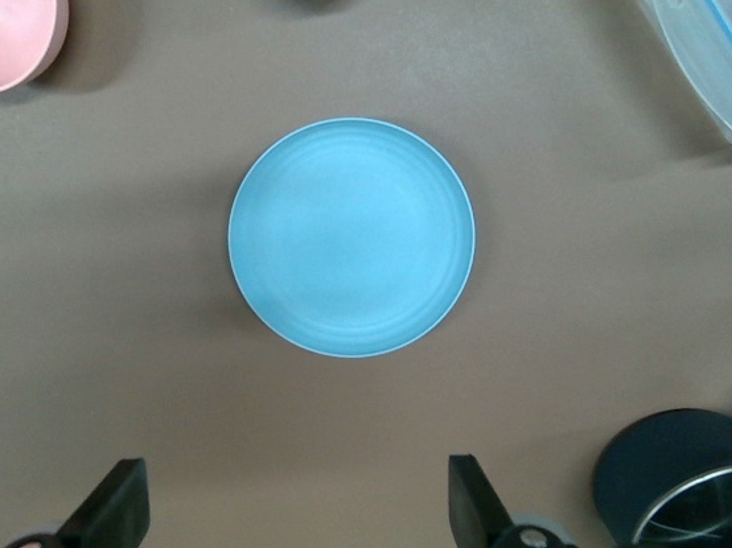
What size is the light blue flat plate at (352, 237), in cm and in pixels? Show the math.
Real size ~ 20.6 cm
Edge pixels: (227, 237), (476, 237)
Apparent size = 476 - 227 = 249 px
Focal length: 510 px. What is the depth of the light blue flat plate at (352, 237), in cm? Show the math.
Distance = focal length * real size / apparent size = 510 * 20.6 / 249 = 42.2 cm
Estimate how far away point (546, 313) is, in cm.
45.0
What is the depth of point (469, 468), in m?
0.136
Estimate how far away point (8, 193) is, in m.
0.438
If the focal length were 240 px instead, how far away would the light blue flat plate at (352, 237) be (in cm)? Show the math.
Distance = focal length * real size / apparent size = 240 * 20.6 / 249 = 19.9 cm
